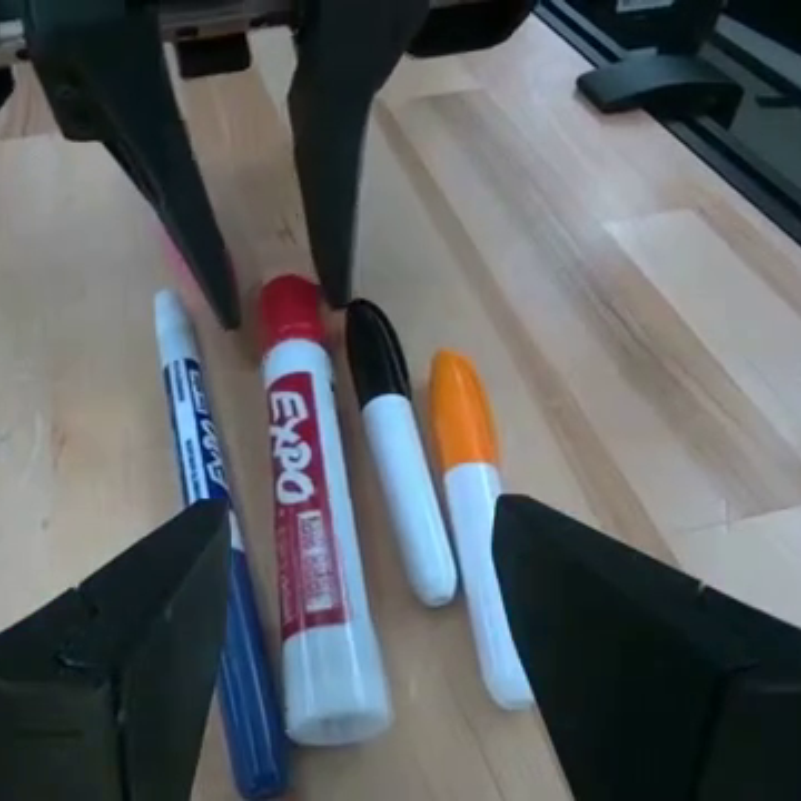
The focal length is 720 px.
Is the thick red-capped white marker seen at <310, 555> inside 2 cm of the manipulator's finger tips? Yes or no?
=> no
